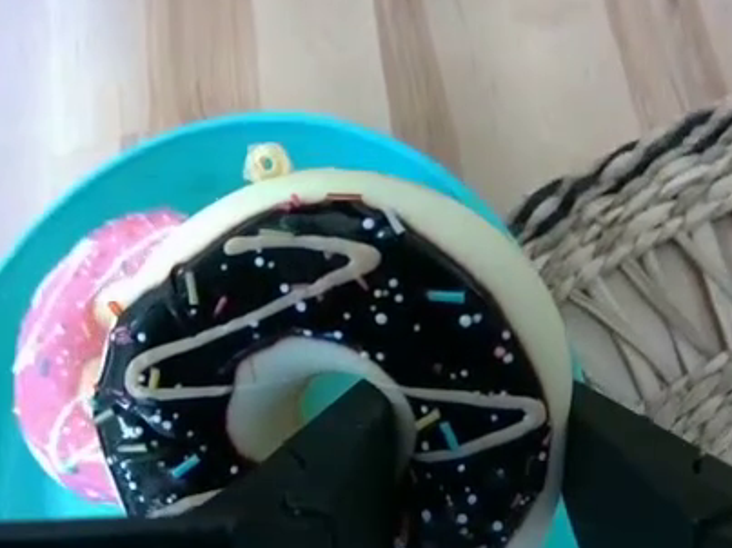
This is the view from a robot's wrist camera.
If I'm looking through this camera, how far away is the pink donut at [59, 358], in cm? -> 16.8 centimeters
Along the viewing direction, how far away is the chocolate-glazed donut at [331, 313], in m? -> 0.087 meters
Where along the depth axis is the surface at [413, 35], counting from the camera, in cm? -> 19.5 centimeters
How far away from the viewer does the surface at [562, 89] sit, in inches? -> 6.8 inches
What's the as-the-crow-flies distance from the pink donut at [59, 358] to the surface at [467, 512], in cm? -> 12.8 centimeters
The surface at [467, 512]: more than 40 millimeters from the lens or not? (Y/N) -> Y
